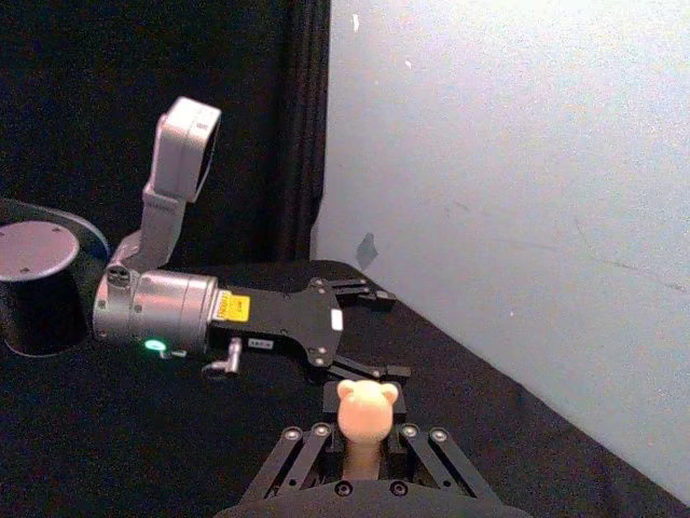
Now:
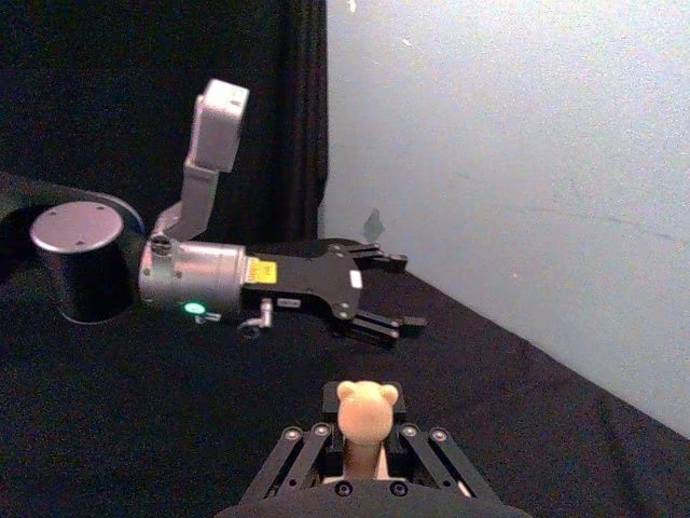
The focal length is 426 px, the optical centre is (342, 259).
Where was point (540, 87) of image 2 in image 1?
[545, 119]
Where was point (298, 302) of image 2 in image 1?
[270, 344]
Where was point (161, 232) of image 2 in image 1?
[118, 262]
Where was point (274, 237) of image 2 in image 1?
[264, 255]
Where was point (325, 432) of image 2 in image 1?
on the gripper
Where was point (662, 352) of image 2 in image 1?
[668, 411]
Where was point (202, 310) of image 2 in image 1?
[163, 347]
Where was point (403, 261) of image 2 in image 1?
[390, 300]
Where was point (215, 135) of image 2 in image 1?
[177, 161]
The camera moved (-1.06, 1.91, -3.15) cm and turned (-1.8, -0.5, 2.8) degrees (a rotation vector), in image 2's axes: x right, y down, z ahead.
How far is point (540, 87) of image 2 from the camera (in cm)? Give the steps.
Same point in image 1: (545, 119)
Lens distortion: small
Corrected for the turn = (545, 119) rotated by (1.8, 0.5, -2.8) degrees = (544, 93)
Shift in y = 93 - 87 = 6 px, too small to triangulate
Depth ~ 49.5 cm
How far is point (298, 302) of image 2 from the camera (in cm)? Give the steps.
Same point in image 1: (270, 344)
Lens distortion: small
Corrected for the turn = (270, 344) rotated by (1.8, 0.5, -2.8) degrees = (278, 333)
Shift in y = 333 - 302 = 31 px
Pixels from centre = 333 - 259 = 74 px
Depth = (focal length * move down - pixels from centre * move ahead) / shift = (426 * 1.91 - 74 * (-3.15)) / 31 = (813.66 - (-233.1)) / 31 = 1046.76 / 31 = 33.8 cm
